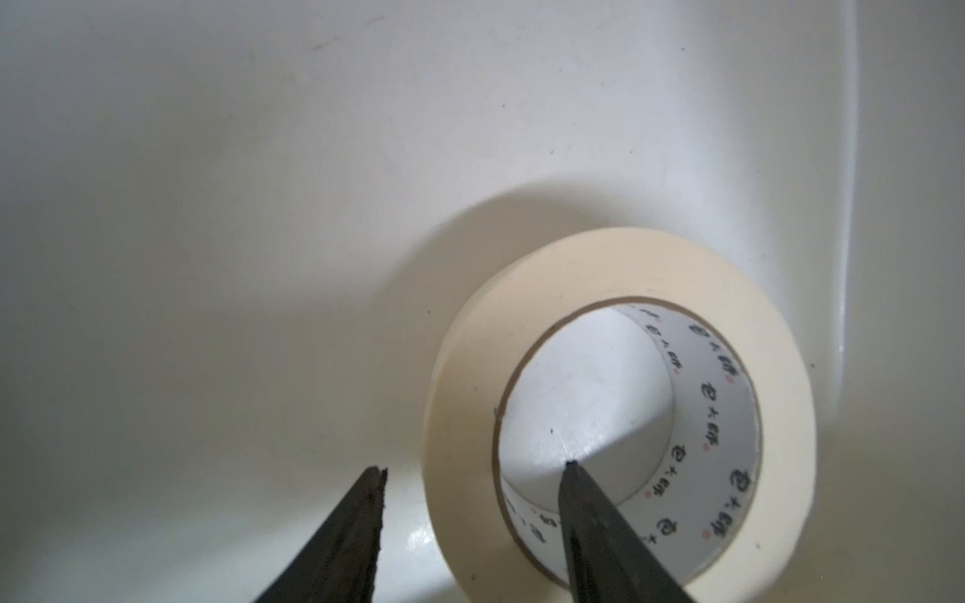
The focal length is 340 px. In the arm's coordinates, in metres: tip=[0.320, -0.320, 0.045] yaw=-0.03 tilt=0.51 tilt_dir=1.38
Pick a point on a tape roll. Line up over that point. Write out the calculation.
Tape roll: pixel (718, 509)
Going straight down, the gripper lands at: (479, 487)
Offset right in the picture ≈ 0.075 m
Offset up in the picture ≈ -0.012 m
Picture right, in the arm's axes = (cos(yaw), sin(yaw)) = (cos(-0.03), sin(-0.03)) = (1.000, -0.030)
Picture up, in the arm's axes = (-sin(yaw), cos(yaw)) = (0.030, 1.000)
Move = offset right × picture right + offset up × picture up = 0.075 × (1.000, -0.030) + (-0.012) × (0.030, 1.000) = (0.075, -0.014) m
Target = tip + move = (0.320, -0.320) + (0.075, -0.014) = (0.395, -0.334) m
Distance to move = √(0.075² + (-0.014)²) = 0.076 m
Lined up to begin with (within 0.02 m)? 0.076 ≥ 0.02, so no
